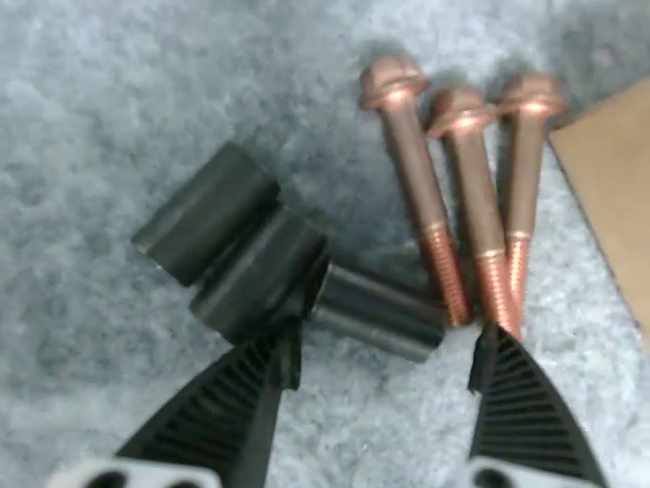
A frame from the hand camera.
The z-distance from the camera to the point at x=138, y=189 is 118 mm.
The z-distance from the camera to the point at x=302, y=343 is 119 mm.
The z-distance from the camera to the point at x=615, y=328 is 141 mm.
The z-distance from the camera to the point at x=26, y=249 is 112 mm.
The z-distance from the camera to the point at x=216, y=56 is 125 mm.
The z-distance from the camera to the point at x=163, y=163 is 120 mm.
